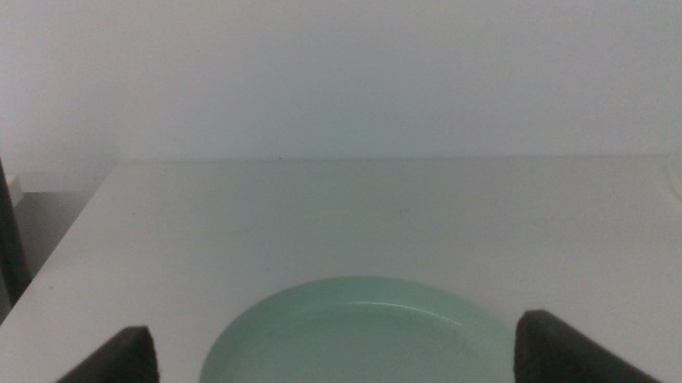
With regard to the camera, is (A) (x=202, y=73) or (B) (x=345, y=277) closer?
(B) (x=345, y=277)

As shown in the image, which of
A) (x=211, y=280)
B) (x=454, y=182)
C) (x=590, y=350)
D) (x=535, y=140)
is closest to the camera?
(x=590, y=350)

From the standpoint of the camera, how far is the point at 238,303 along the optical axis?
16.43 inches

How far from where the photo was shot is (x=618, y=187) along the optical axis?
1.938 feet

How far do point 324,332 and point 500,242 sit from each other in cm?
18.7

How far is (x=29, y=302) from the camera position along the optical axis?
418mm

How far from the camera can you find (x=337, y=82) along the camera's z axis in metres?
0.618

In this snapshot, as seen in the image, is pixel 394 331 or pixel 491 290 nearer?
pixel 394 331

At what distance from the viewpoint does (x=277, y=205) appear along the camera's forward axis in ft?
1.836

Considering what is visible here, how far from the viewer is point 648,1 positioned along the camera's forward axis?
58.6 cm

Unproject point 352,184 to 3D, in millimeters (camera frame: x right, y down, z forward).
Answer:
(11, -7, 602)

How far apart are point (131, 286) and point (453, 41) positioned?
0.382m

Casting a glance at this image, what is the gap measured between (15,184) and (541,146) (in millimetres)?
562

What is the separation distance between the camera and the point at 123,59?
60.4 centimetres

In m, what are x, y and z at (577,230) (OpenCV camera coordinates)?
(0.201, 0.034, 0.511)

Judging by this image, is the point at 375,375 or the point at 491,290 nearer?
the point at 375,375

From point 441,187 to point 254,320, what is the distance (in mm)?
281

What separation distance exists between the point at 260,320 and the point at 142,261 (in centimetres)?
14.1

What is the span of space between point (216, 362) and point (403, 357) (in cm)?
11.2

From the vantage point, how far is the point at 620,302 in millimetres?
417

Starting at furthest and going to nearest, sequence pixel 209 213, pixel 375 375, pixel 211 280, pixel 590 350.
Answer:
1. pixel 209 213
2. pixel 211 280
3. pixel 375 375
4. pixel 590 350

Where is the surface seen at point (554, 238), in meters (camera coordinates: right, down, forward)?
(0.178, 0.040, 0.499)

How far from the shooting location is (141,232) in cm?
51.2
